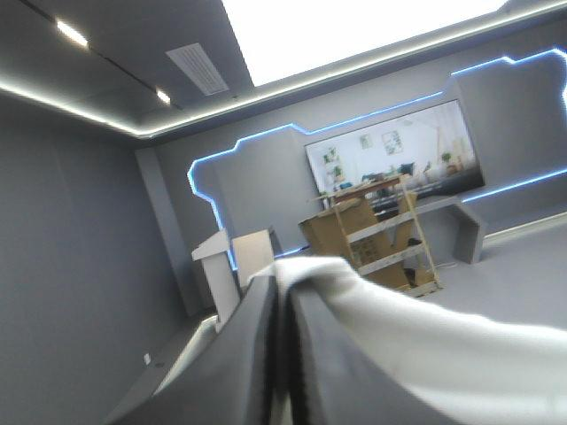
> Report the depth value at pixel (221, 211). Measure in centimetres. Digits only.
605.0
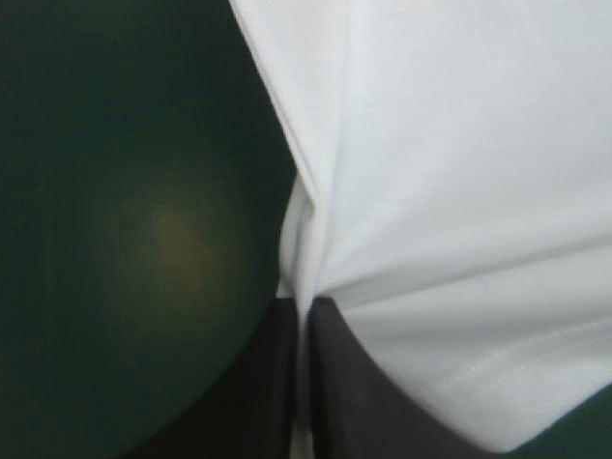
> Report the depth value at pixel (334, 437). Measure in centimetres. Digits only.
6.6
